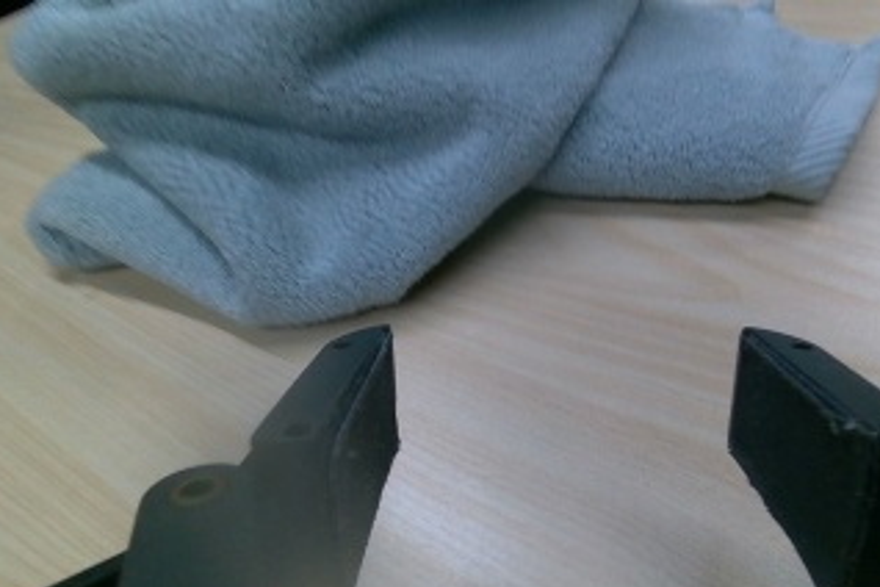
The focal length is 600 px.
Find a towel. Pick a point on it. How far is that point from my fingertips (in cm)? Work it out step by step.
Where the fingertips would meet: pixel (558, 378), depth ≈ 11.2 cm
Towel: pixel (341, 137), depth ≈ 18.9 cm
Ahead = object depth - fingertip depth = 18.9 - 11.2 = 7.7 cm
Right of the fingertips ≈ -6.2 cm
Down from the fingertips ≈ -7.0 cm
Total distance = √(ahead² + right² + down²) = √(7.7² + (-6.2)² + (-7.0)²) = 12.1 cm
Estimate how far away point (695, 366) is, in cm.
16.3
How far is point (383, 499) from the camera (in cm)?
15.0
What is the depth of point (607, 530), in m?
0.137
